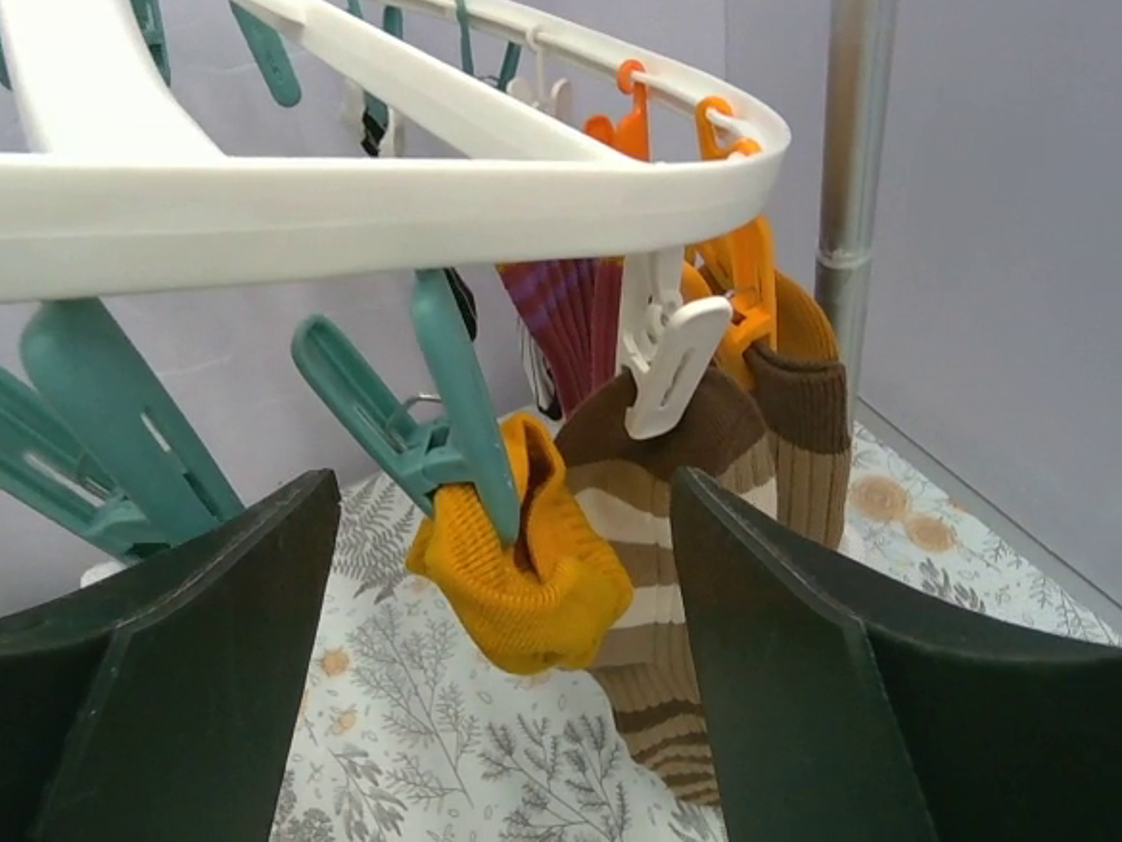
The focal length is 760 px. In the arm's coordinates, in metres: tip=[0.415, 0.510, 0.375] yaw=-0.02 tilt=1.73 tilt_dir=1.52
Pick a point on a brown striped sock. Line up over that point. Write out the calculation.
Brown striped sock: at (620, 476)
Where the gripper would land: (501, 487)
Error right in the picture ≈ 0.023 m
Error up in the picture ≈ 0.047 m
Picture right, in the arm's axes = (cos(yaw), sin(yaw)) = (cos(-0.02), sin(-0.02)) = (1.000, -0.020)
Picture up, in the arm's axes = (-sin(yaw), cos(yaw)) = (0.020, 1.000)
Move = error right × picture right + error up × picture up = 0.023 × (1.000, -0.020) + 0.047 × (0.020, 1.000) = (0.024, 0.047) m
New position = tip + move = (0.415, 0.510) + (0.024, 0.047) = (0.439, 0.557) m
Length of the move = √(0.024² + 0.047²) = 0.053 m
Already lined up (within 0.02 m)? 0.053 ≥ 0.02, so no
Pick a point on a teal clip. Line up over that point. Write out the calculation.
Teal clip: at (459, 447)
Where the gripper would land: (501, 487)
Error right in the picture ≈ -0.004 m
Error up in the picture ≈ -0.003 m
Picture right, in the arm's axes = (cos(yaw), sin(yaw)) = (cos(-0.02), sin(-0.02)) = (1.000, -0.020)
Picture up, in the arm's axes = (-sin(yaw), cos(yaw)) = (0.020, 1.000)
Move = error right × picture right + error up × picture up = -0.004 × (1.000, -0.020) + (-0.003) × (0.020, 1.000) = (-0.004, -0.003) m
New position = tip + move = (0.415, 0.510) + (-0.004, -0.003) = (0.411, 0.507) m
Length of the move = √((-0.004)² + (-0.003)²) = 0.005 m
Already lined up (within 0.02 m)? 0.005 < 0.02, so yes
